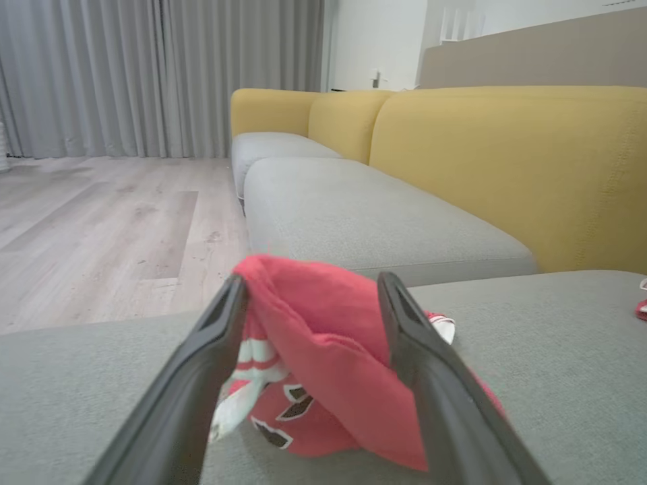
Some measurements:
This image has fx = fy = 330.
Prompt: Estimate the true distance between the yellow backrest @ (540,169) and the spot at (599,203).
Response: 0.15 meters

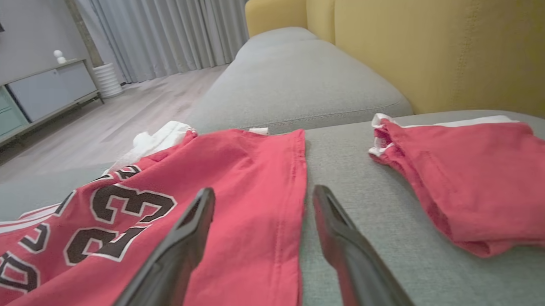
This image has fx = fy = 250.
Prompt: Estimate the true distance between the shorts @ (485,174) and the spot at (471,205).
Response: 0.04 meters

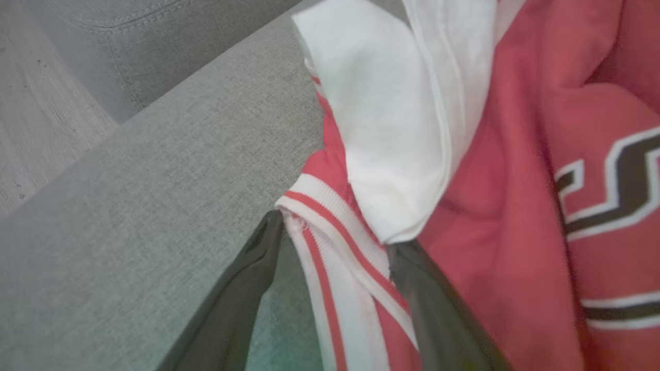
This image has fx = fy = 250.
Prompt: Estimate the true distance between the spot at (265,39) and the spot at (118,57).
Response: 0.16 meters

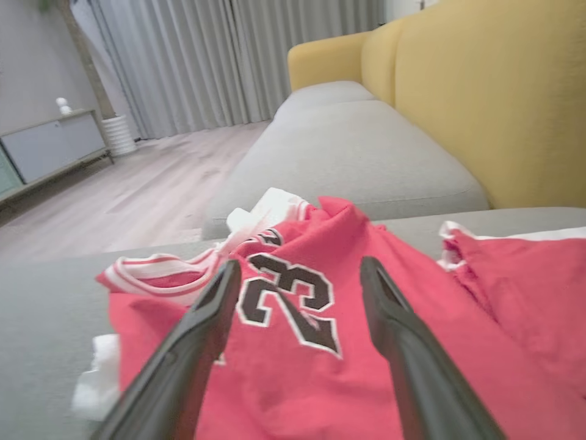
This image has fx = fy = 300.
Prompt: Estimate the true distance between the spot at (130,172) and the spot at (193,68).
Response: 1.59 meters

